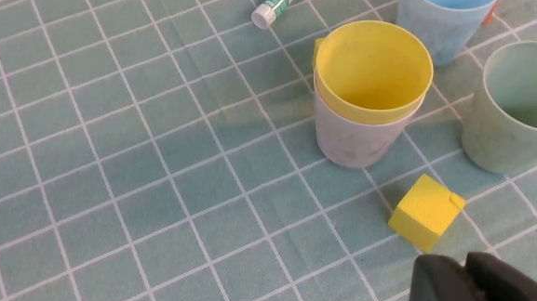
Would you mind estimating how wide the yellow cube is? No need to be exact. Answer in a sentence. My estimate is 35 mm.
